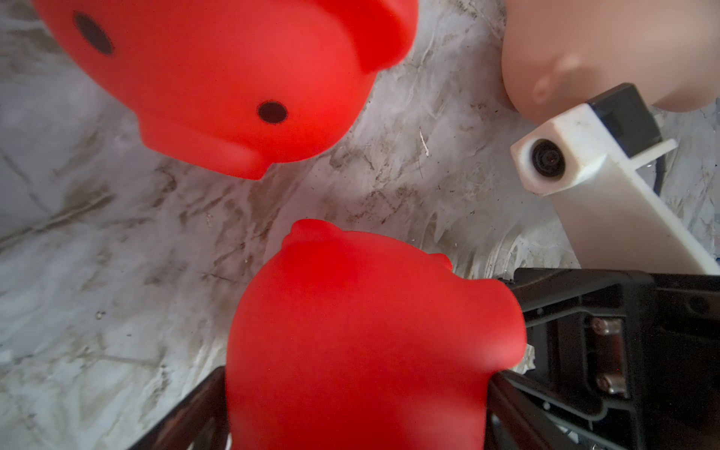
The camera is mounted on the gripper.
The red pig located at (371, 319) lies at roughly 75 millimeters from the camera.
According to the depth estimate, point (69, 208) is 113 millimeters from the camera.
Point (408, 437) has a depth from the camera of 70 millimeters.
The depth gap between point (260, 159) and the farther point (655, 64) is 43 millimeters.
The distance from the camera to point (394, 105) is 167 millimeters.
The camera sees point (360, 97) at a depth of 78 millimeters.
